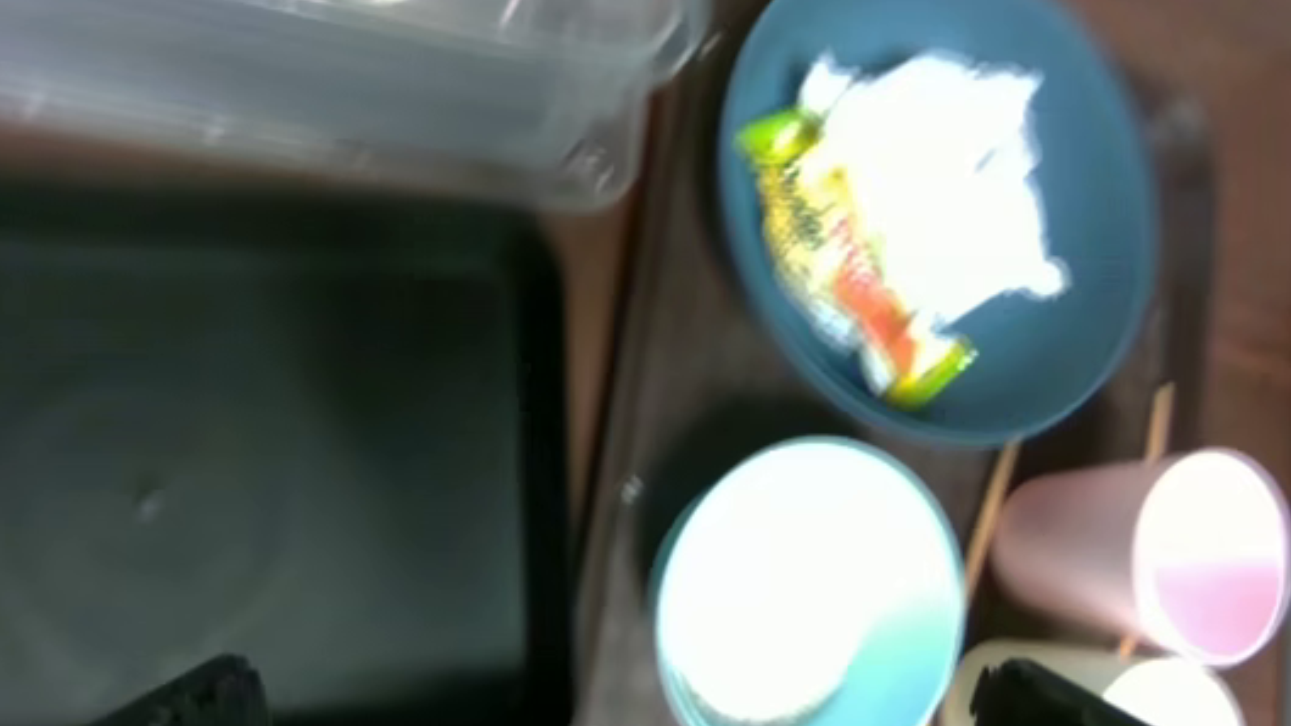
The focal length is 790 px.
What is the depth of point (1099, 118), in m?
0.34
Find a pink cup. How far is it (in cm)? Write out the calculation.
Location: (1141, 546)
Edges: (1120, 634), (1177, 455)
Span in pixels = √((1177 − 1120)² + (634 − 455)²) = 188 px
Real span ≈ 6.9 cm
Depth = focal length × real span ÷ span in pixels = 790 × 6.9 ÷ 188 = 29.0 cm
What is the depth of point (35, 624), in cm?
24.4
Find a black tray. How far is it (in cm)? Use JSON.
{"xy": [200, 405], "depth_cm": 26.2}
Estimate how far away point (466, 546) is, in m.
0.29
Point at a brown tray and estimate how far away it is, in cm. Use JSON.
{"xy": [714, 398], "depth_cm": 32.1}
